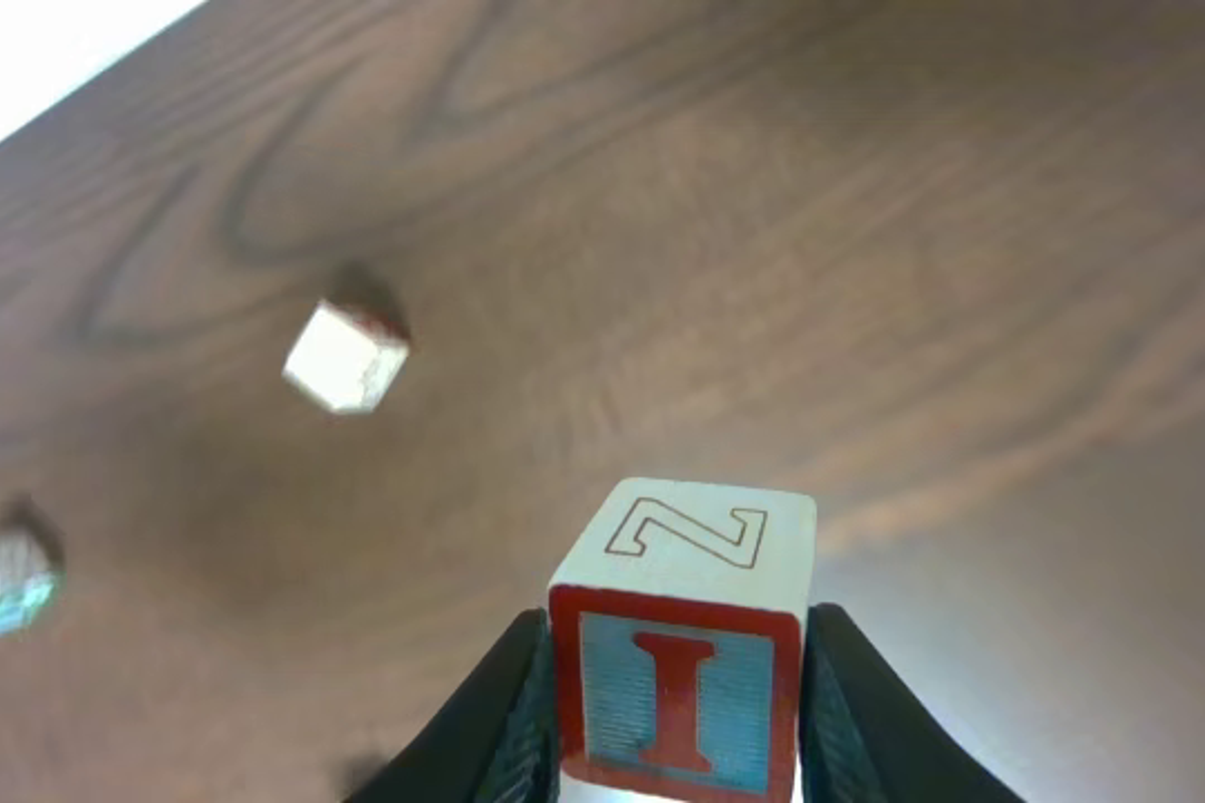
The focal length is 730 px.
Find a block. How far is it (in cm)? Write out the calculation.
Pixel: (681, 581)
Edge pixels: (553, 629), (801, 651)
Size in pixels = sqrt((801 - 553)^2 + (651 - 629)^2) = 249 px
Real size: about 2.9 cm
Distance from the camera = focal length * real size / size in pixels = 730 * 2.9 / 249 = 8.5 cm
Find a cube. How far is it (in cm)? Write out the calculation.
Pixel: (7, 560)
Edge pixels: (8, 531), (8, 630)
Size in pixels = 630 - 531 = 99 px
Real size: about 4.8 cm
Distance from the camera = focal length * real size / size in pixels = 730 * 4.8 / 99 = 35.4 cm
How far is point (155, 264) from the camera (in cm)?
33.5
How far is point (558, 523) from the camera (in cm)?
30.4
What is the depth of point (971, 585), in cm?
27.7
